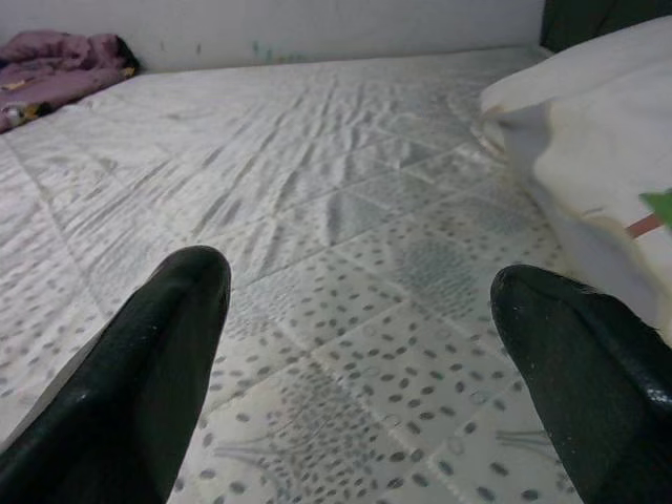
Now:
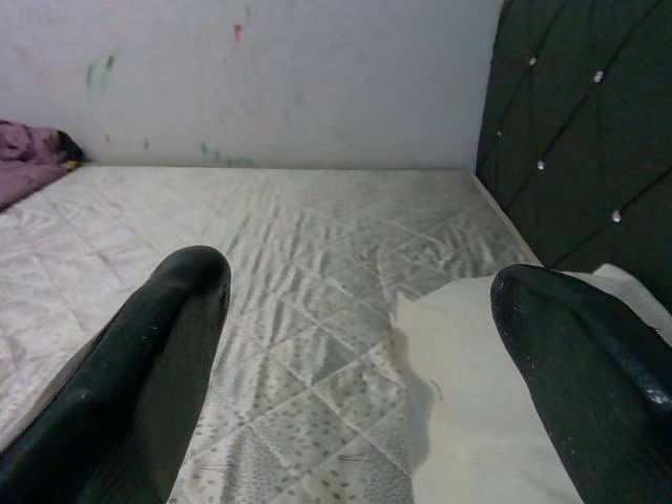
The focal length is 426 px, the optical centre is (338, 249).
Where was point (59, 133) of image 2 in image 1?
[117, 39]
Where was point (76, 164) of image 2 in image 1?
[133, 71]
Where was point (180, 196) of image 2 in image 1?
[238, 82]
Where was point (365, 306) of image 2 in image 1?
[445, 125]
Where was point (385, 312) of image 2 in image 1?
[467, 128]
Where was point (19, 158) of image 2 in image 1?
[81, 66]
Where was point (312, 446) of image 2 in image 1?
[414, 200]
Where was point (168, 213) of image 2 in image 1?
[230, 91]
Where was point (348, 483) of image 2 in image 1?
[458, 218]
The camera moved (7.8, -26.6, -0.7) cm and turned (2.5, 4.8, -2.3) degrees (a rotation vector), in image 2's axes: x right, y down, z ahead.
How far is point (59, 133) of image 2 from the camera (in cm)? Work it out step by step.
Same point in image 1: (117, 39)
Lens distortion: small
With the camera's turn undone = (117, 39) rotated by (-2.5, -4.8, 2.3) degrees = (84, 43)
Disparity in y = 43 − 133 = -90 px
Pixels from centre = 43 − 249 = -206 px
Depth = (focal length × move down − pixels from centre × move ahead) / disparity = (426 × (-26.6) − (-206) × (-0.7)) / (-90) = (-11331.6 − 144.2) / (-90) = -11475.8 / (-90) = 127.5 cm
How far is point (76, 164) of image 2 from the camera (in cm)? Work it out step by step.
Same point in image 1: (133, 71)
Lens distortion: small
With the camera's turn undone = (133, 71) rotated by (-2.5, -4.8, 2.3) degrees = (99, 76)
Disparity in y = 76 − 164 = -88 px
Pixels from centre = 76 − 249 = -173 px
Depth = (focal length × move down − pixels from centre × move ahead) / disparity = (426 × (-26.6) − (-173) × (-0.7)) / (-88) = (-11331.6 − 121.1) / (-88) = -11452.7 / (-88) = 130.1 cm
